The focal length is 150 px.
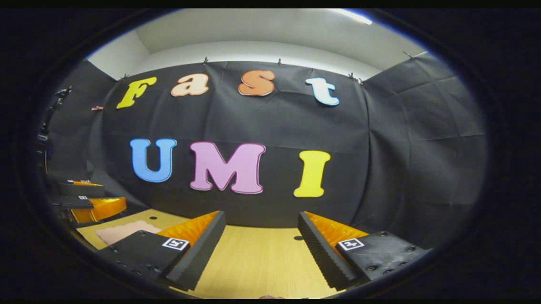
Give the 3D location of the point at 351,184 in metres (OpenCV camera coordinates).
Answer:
(0.502, 0.208, 0.759)

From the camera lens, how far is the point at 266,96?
0.724m

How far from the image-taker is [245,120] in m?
0.708

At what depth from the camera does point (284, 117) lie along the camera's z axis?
72.8 centimetres

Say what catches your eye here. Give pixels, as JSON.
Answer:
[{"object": "pink cloth", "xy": [121, 231]}]

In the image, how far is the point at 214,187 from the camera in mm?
686

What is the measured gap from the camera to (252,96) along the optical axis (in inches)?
28.23

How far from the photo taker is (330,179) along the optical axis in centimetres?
74.4

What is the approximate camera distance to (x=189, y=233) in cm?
7.9

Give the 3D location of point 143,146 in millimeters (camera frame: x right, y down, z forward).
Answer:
(-753, -69, 596)

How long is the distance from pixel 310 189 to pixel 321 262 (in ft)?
2.307

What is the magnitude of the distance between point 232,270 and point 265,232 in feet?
1.237

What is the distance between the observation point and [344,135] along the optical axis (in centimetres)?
75.8

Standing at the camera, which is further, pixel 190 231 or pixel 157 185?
pixel 157 185

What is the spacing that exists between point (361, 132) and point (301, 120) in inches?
16.91

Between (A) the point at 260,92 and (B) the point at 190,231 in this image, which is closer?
(B) the point at 190,231

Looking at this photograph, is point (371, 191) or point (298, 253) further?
point (371, 191)

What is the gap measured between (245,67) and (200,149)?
633 mm
